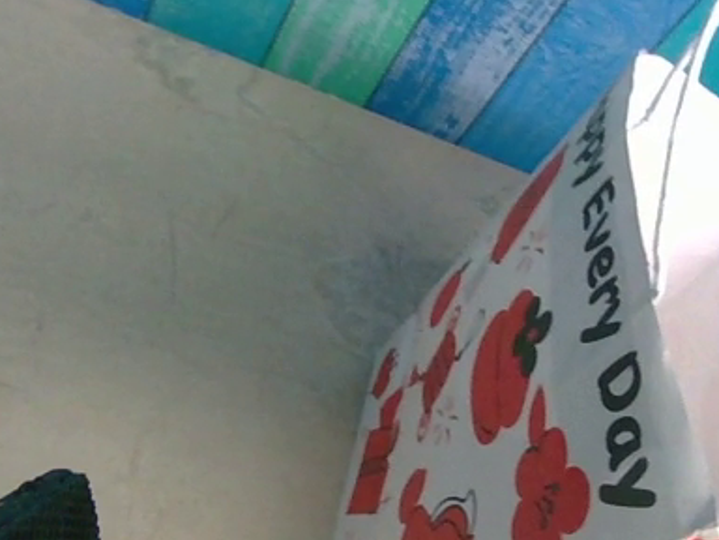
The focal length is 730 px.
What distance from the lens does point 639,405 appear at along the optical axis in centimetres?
18.4

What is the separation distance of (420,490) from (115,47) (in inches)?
15.26

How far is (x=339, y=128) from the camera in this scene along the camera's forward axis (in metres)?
0.59

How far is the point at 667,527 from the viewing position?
0.16 meters

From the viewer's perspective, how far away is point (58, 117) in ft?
1.55

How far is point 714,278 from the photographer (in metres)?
0.35

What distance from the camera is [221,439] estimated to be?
0.40 metres

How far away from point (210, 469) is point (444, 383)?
0.14 meters

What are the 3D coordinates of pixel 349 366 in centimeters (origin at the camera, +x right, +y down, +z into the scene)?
(-0.6, 6.1, 46.6)

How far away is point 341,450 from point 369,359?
0.07m

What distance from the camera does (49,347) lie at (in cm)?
38.8

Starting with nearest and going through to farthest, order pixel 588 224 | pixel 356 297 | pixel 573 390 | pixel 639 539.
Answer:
pixel 639 539 → pixel 573 390 → pixel 588 224 → pixel 356 297

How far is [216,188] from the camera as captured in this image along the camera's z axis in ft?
1.63

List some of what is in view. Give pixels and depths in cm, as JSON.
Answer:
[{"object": "bag", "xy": [568, 422], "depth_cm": 21.3}]

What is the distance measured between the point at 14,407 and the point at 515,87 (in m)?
0.46

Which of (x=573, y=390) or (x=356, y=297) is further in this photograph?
(x=356, y=297)

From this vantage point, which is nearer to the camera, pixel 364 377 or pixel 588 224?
pixel 588 224

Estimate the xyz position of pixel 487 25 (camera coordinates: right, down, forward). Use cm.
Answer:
(10.3, -19.7, 57.7)
